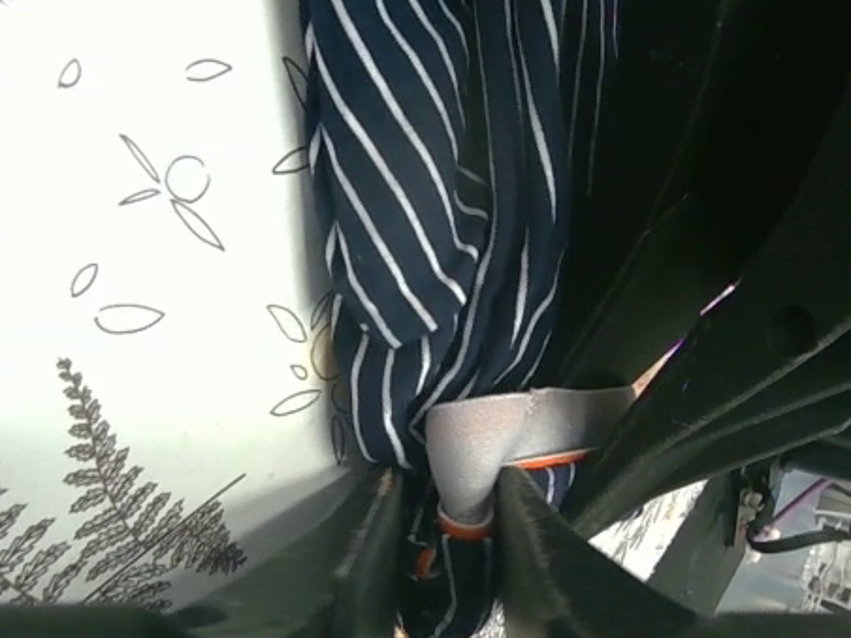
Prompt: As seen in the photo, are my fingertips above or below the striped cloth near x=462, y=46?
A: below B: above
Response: A: below

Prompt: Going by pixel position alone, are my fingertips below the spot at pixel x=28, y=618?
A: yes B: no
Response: B: no

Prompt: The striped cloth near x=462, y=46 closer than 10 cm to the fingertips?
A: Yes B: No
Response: A: Yes

